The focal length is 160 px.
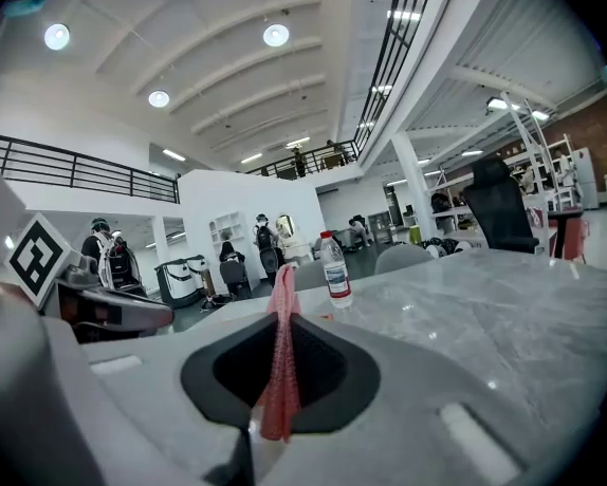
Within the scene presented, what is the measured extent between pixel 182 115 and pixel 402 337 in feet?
22.594

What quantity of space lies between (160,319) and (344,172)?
5.209 m

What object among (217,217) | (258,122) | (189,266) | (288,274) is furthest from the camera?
(258,122)

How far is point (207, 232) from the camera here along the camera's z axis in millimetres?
3668

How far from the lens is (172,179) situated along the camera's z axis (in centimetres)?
398.9

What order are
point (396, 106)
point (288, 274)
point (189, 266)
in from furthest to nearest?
point (189, 266)
point (396, 106)
point (288, 274)

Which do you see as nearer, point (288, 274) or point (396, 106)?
point (288, 274)

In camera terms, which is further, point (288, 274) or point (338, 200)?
point (338, 200)

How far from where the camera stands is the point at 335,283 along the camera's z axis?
44.0 centimetres

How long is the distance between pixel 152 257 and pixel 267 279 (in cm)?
334.9

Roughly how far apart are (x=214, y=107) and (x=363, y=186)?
5.641 m

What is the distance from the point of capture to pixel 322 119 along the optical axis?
5.216 metres

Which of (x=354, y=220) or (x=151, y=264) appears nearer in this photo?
(x=151, y=264)

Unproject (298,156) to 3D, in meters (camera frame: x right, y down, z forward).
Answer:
(-0.121, -2.880, 4.923)

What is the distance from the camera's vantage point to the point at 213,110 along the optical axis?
3.791 metres

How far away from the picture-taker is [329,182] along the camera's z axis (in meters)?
4.652

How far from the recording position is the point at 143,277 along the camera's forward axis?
10.106ft

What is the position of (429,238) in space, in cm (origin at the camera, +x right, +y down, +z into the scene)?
(221.2, -6.0, 244.9)

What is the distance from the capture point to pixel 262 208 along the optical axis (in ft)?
11.900

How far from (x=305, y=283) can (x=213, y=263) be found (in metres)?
3.610

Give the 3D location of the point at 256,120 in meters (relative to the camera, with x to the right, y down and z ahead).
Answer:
(-1.633, -4.451, 4.744)

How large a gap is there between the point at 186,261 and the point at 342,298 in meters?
3.970

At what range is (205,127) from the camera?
168.97 inches
